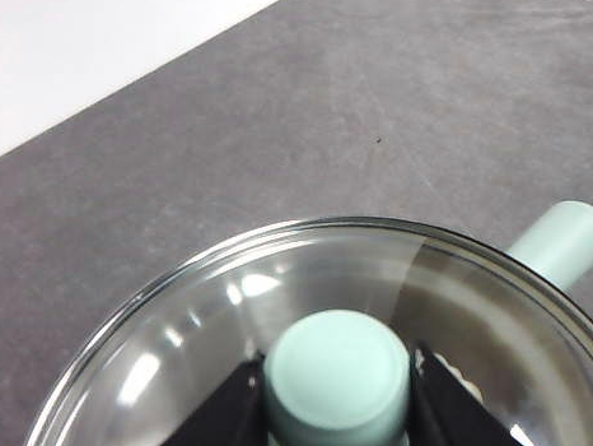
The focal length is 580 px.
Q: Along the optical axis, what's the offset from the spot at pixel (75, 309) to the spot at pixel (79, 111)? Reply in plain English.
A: By about 19.5 cm.
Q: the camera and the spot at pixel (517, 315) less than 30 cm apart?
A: yes
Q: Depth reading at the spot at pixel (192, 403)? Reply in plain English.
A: The depth is 17.8 cm.
